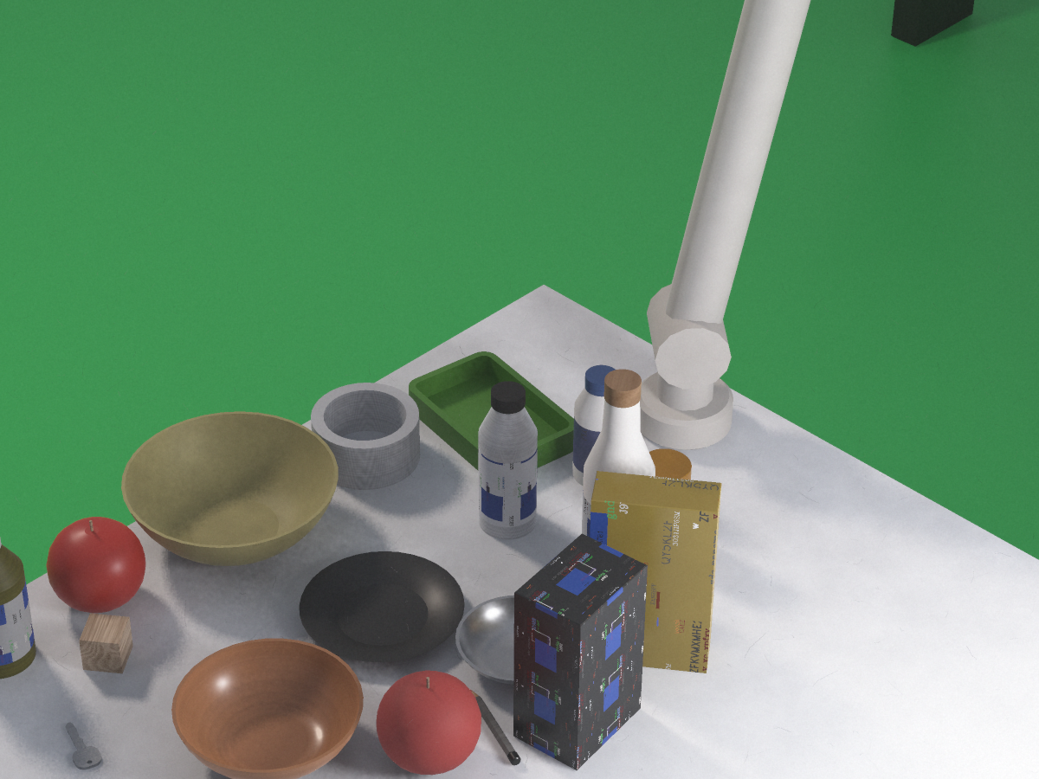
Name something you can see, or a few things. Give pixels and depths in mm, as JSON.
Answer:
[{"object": "bottle", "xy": [507, 465], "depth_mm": 2146}]

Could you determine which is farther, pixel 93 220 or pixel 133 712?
pixel 93 220

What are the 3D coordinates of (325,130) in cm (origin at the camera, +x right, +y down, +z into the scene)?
(-34.2, -45.9, 437.1)

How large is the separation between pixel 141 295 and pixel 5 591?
199.2 centimetres

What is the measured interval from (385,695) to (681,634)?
258 millimetres

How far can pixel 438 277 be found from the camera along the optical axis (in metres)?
4.006

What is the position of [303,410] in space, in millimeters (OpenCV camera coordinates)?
(-325, 32, 3720)

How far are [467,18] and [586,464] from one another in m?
2.762

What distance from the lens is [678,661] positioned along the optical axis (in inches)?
80.99

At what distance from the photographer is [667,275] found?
4014mm

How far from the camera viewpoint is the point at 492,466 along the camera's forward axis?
7.060 ft

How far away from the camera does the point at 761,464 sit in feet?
7.496

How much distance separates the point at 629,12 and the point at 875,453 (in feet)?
4.553

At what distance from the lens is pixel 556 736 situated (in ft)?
6.445

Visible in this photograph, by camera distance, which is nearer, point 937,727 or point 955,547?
point 937,727

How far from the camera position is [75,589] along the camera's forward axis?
207.3 centimetres

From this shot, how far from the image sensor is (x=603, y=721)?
1977 millimetres
